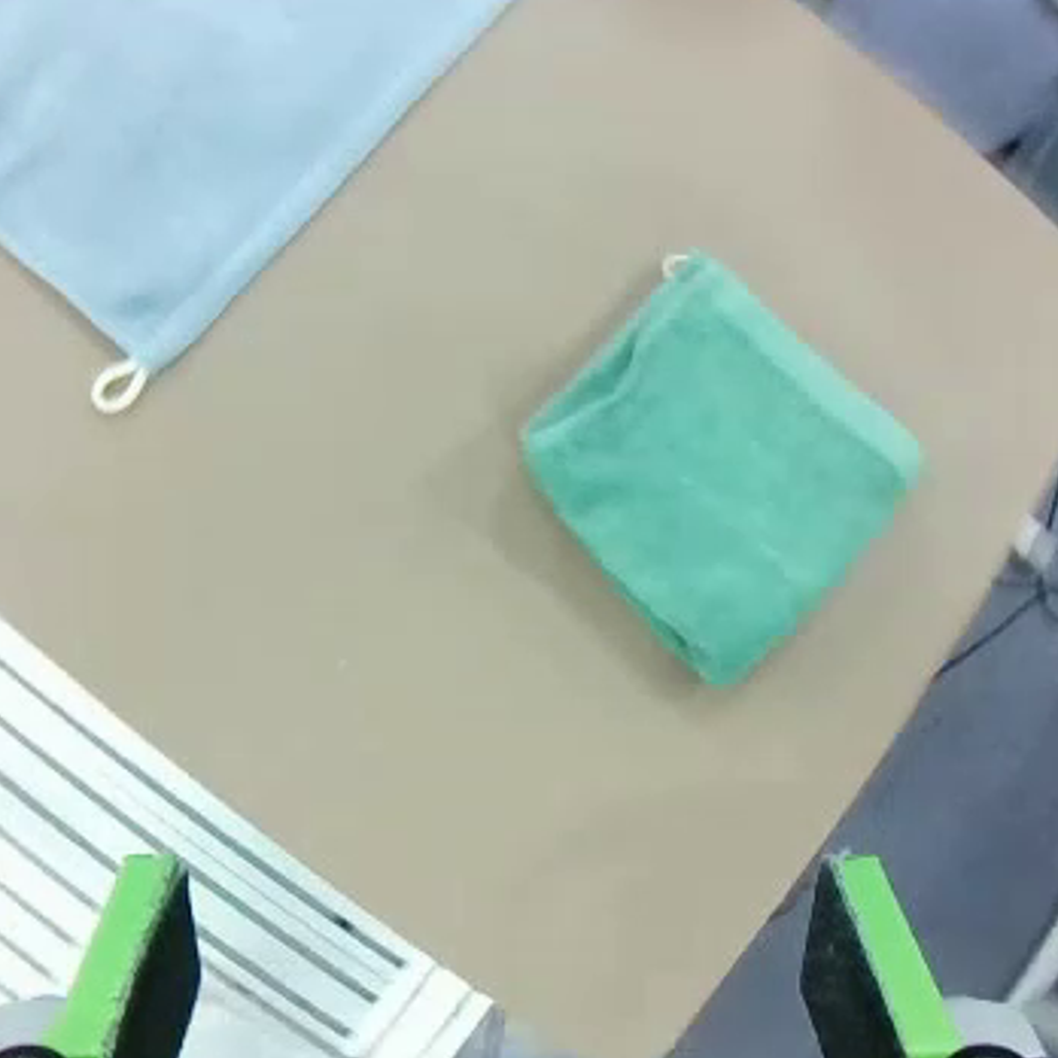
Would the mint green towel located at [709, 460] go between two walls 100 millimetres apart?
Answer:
No
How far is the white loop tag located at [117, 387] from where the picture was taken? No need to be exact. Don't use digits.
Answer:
Five hundred fifty-seven millimetres
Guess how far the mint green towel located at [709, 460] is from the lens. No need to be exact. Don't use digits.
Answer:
Five hundred seventy-three millimetres
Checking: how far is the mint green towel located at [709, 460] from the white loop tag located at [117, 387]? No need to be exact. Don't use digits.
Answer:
Three hundred seventeen millimetres
